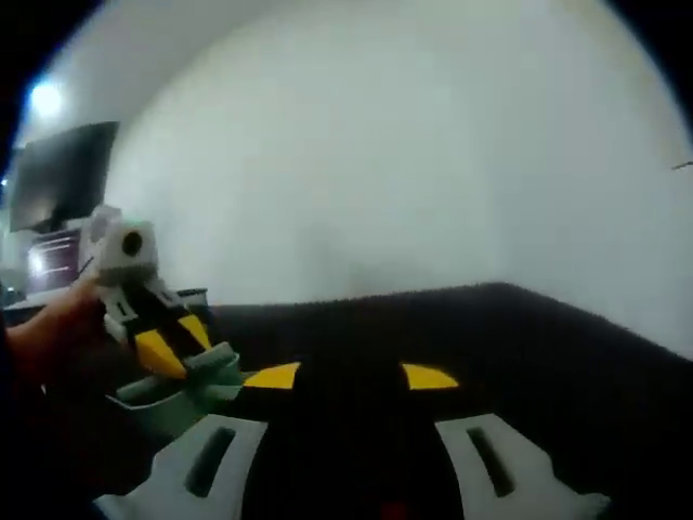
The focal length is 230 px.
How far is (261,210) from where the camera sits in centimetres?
69.8

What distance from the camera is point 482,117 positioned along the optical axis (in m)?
0.413

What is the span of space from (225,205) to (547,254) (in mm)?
941

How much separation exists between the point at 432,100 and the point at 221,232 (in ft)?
2.764

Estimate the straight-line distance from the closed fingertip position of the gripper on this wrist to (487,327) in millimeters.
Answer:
212

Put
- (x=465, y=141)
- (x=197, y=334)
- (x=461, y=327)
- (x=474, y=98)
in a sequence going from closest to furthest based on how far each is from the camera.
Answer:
(x=197, y=334)
(x=461, y=327)
(x=474, y=98)
(x=465, y=141)

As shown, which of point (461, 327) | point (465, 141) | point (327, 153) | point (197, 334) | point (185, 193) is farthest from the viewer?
point (185, 193)

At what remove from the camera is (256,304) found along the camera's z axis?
702 millimetres

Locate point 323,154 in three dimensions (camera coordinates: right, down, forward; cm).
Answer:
(-7.9, -32.2, 63.6)

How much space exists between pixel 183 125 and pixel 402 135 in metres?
1.095

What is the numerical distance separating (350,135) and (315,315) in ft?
1.683

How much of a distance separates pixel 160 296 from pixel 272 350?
0.173m

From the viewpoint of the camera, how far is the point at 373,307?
0.495 meters

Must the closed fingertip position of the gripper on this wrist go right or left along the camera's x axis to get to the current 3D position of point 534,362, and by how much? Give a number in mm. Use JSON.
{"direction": "right", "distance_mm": 154}

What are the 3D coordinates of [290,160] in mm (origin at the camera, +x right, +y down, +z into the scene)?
(-187, -319, 664)

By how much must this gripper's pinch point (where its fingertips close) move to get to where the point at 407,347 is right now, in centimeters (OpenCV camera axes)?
(5.7, 4.5, 12.2)

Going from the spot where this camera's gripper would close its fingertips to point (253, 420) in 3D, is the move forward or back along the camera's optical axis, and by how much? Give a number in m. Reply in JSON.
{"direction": "back", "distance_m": 0.071}

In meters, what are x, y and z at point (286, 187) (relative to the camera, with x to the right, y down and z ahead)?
(-0.196, -0.228, 0.672)

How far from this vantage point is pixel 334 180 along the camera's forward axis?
63.3 centimetres

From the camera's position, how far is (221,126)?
0.731 m

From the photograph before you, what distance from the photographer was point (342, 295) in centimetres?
64.9

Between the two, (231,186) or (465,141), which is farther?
(231,186)

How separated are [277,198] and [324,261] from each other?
9.92 inches

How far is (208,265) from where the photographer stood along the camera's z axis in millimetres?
772

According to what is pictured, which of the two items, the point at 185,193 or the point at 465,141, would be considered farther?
the point at 185,193

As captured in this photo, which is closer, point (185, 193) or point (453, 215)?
point (453, 215)

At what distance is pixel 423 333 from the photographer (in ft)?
0.939
